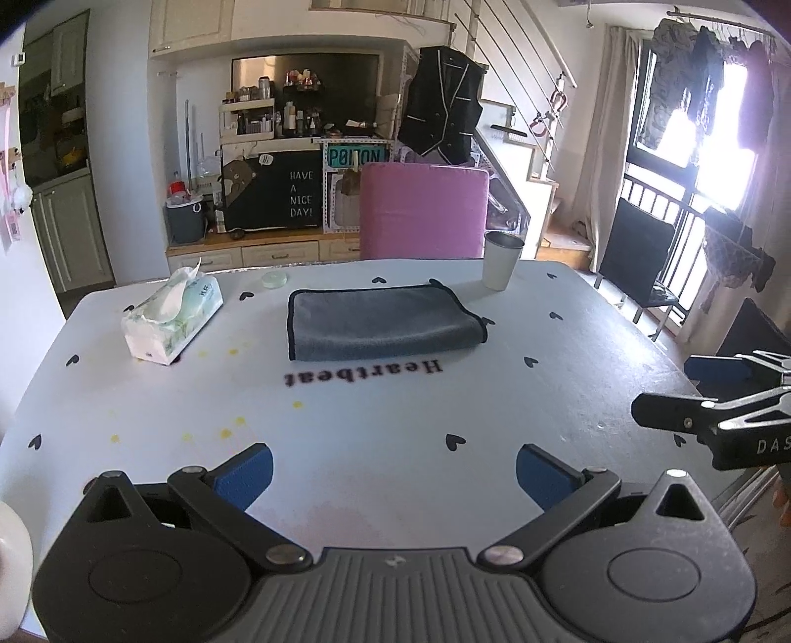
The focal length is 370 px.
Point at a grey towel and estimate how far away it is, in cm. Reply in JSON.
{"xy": [378, 324], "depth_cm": 56.8}
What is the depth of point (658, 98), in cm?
124.3
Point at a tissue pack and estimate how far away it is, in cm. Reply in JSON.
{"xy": [170, 317], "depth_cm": 46.8}
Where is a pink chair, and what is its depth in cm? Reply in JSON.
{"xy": [422, 210], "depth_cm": 191.1}
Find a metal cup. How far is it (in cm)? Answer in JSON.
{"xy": [500, 260], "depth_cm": 67.1}
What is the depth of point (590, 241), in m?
2.673
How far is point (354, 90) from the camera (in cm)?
192.4
